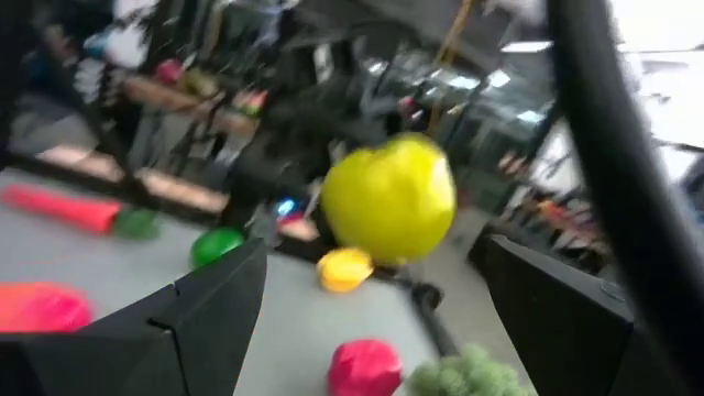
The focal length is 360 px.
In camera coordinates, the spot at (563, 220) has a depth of 11 feet.
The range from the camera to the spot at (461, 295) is 9 feet.
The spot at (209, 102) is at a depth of 5 feet.
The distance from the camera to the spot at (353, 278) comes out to 2 feet.
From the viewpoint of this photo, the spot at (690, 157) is 12 feet away.
